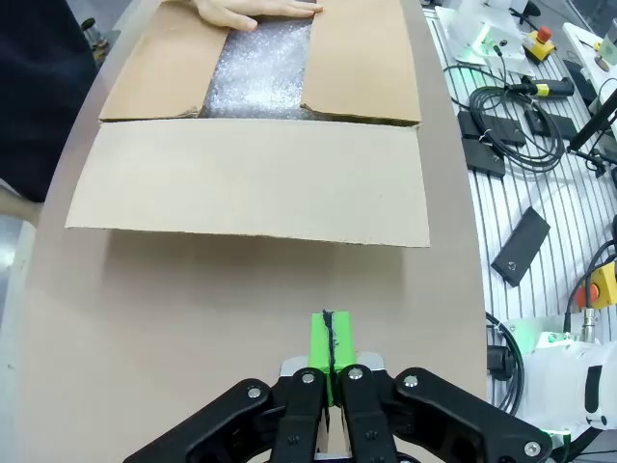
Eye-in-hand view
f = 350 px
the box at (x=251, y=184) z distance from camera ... 11.5in
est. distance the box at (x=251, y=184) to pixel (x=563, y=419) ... 19.3in
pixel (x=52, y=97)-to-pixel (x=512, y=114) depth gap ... 8.6in
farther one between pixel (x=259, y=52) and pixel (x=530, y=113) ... Pixel (x=530, y=113)
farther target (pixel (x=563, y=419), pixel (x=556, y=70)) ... Pixel (x=556, y=70)
